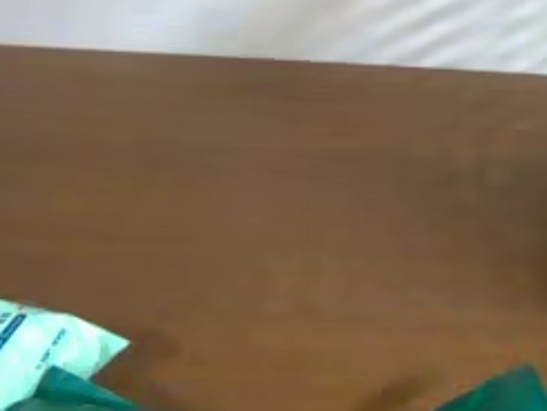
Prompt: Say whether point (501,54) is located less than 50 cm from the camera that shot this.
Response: no

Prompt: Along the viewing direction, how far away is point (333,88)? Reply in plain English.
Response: Point (333,88) sits about 57.7 cm away.

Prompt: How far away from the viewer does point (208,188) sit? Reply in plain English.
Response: Close to 46.1 cm.

